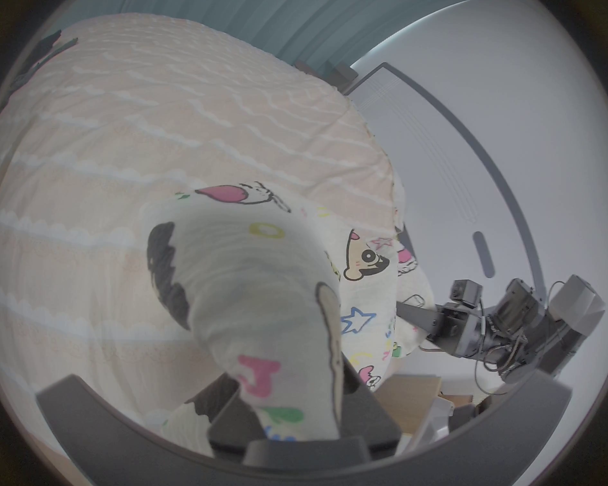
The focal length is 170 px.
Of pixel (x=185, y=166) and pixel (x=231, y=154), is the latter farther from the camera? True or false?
True.
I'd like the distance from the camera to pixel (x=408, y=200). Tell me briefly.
I'd estimate 600 millimeters.
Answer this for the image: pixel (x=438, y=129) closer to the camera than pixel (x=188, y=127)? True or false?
False.
